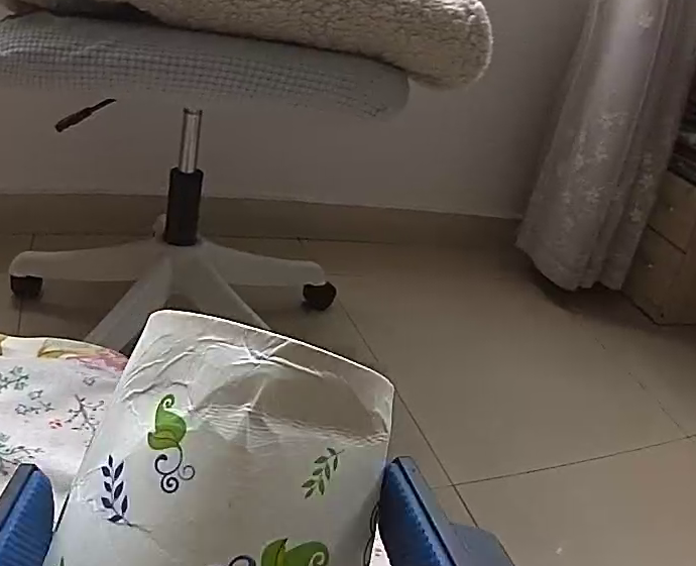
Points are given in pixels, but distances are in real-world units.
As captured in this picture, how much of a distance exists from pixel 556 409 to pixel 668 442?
253 mm

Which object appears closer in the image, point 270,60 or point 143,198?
point 270,60

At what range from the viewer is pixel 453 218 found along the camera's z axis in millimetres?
1558

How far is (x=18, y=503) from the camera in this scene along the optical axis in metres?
0.09

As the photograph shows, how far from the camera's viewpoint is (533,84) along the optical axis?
1478mm

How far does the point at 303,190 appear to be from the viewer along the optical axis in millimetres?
1399

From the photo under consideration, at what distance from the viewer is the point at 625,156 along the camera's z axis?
1298 millimetres

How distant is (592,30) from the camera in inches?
50.29

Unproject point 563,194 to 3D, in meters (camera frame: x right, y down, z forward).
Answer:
(0.507, -0.206, 1.381)

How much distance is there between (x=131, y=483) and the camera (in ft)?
0.31

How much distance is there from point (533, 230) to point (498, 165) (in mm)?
193

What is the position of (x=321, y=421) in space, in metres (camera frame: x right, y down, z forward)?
(-0.004, 0.024, 0.107)

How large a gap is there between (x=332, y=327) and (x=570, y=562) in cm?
58.4

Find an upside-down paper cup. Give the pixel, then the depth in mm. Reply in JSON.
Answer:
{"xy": [217, 549], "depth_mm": 91}

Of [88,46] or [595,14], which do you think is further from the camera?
[595,14]

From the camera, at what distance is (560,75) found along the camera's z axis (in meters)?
1.50

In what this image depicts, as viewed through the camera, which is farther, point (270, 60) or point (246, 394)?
point (270, 60)

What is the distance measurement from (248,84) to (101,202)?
2.491 feet
